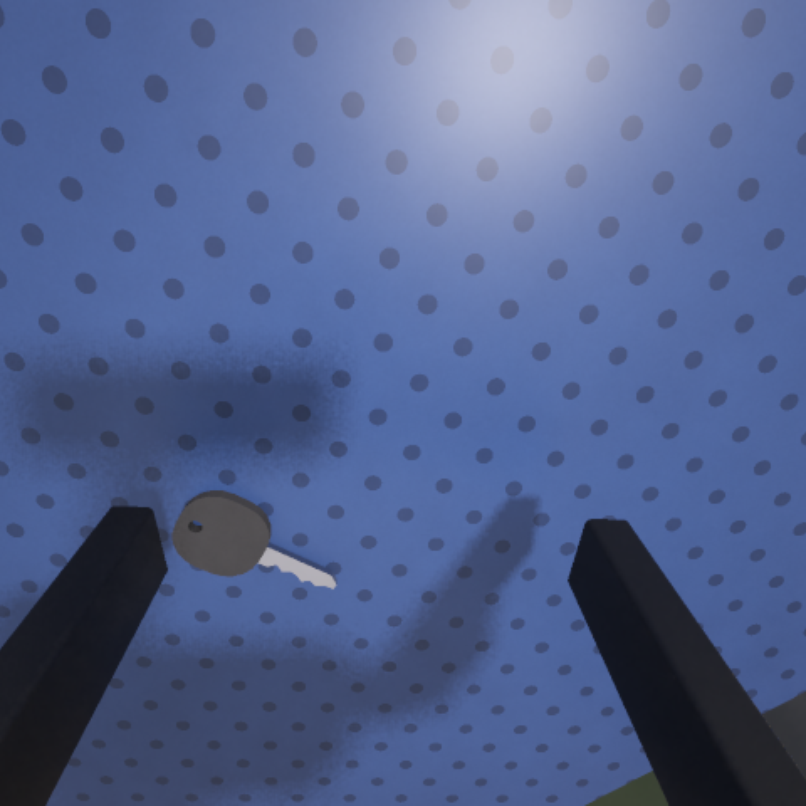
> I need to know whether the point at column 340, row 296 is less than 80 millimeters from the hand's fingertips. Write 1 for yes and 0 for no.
1
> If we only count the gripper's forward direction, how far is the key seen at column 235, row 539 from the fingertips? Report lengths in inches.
I'd say 0.7 inches.
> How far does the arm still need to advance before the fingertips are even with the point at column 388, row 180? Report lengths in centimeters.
Looks like 3.3 centimeters.
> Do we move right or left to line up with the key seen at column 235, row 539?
That's left.
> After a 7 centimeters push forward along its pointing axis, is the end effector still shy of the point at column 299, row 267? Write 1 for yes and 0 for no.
0
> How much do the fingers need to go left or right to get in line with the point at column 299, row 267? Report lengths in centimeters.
It comes to 1.7 centimeters left.
